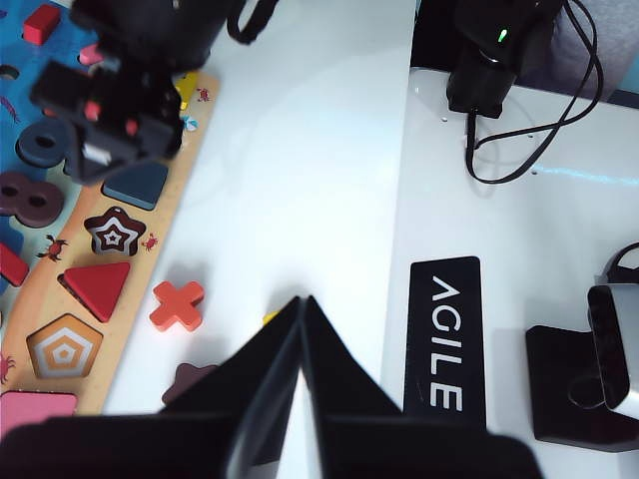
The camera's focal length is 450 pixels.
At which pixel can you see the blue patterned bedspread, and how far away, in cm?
This image doesn't seem to have a blue patterned bedspread in it.
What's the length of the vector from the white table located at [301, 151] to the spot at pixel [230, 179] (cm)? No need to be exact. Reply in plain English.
My estimate is 9 cm.
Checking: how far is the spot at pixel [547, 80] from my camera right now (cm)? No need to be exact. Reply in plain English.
Maybe 77 cm.
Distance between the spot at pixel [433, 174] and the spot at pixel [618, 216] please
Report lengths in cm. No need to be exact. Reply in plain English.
Just about 25 cm.
